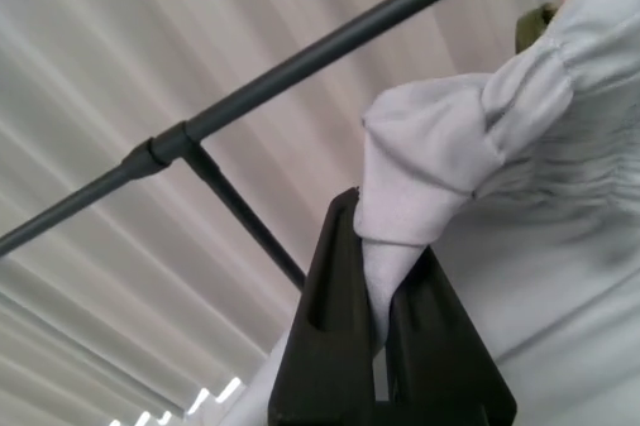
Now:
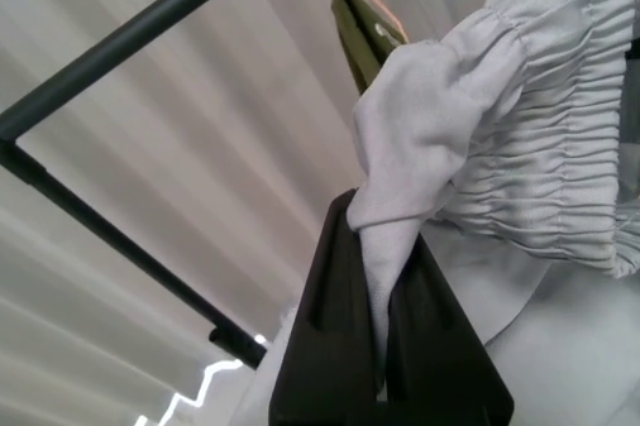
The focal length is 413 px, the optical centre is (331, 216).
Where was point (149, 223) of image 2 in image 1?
[275, 207]
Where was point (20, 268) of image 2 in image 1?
[162, 229]
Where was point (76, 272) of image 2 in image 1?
[205, 240]
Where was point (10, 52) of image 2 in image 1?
[187, 40]
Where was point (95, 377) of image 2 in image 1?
[204, 334]
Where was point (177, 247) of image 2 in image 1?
[295, 233]
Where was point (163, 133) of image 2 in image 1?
[303, 125]
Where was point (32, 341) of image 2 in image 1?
[160, 293]
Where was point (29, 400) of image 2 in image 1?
[151, 341]
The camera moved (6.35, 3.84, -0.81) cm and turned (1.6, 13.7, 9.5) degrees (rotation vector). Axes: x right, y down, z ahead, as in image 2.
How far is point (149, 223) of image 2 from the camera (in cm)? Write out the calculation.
In image 1: (275, 207)
Lens distortion: small
Without the rotation = (275, 207) rotated by (-1.6, -13.7, -9.5) degrees = (170, 237)
Disparity in x = 170 - 149 = 21 px
Pixels from centre = 170 - 331 = -161 px
Depth = (focal length × move right - pixels from centre × move ahead) / disparity = (413 × 6.35 - (-161) × (-0.81)) / 21 = (2622.55 - 130.41) / 21 = 2492.14 / 21 = 118.7 cm
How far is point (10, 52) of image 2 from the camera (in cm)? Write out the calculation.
In image 1: (187, 40)
Lens distortion: too large to triangulate
Depth by eye ≈ 83.3 cm
